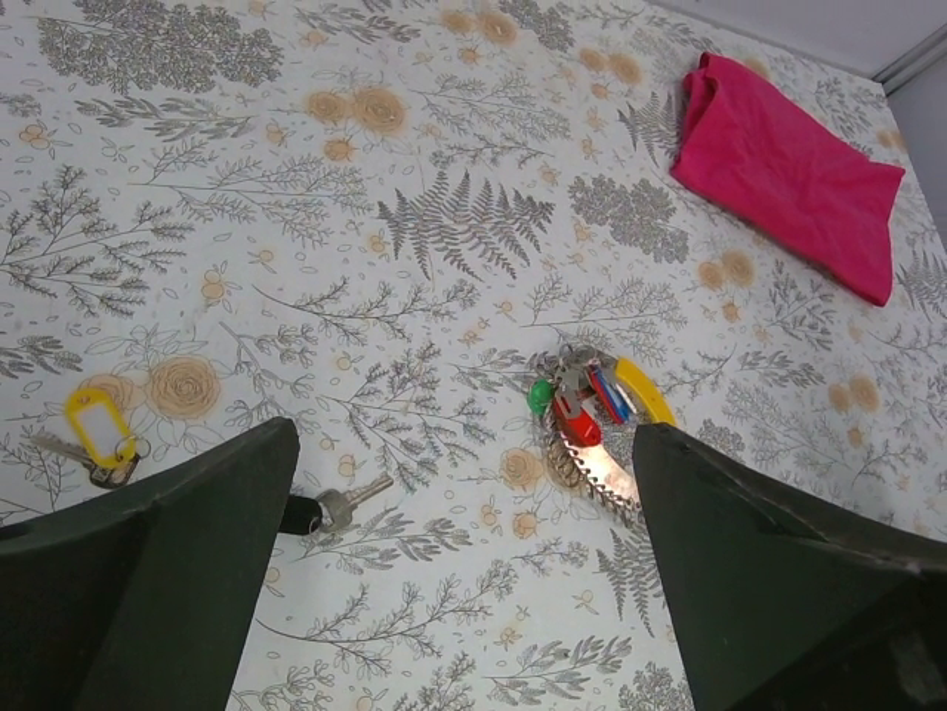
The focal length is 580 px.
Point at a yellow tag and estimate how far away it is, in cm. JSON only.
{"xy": [93, 415], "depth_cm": 31.5}
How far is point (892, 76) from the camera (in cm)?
82.4
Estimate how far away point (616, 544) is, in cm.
41.4
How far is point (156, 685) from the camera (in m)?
0.086
